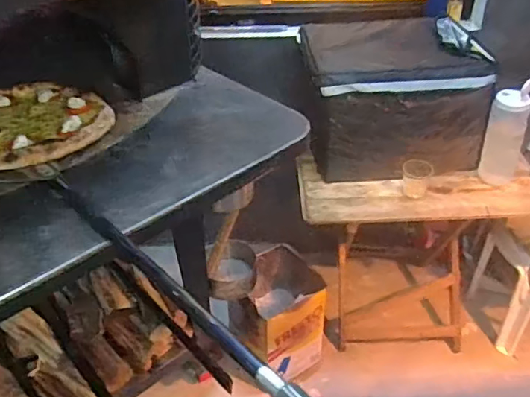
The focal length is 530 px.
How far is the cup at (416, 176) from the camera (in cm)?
153.5
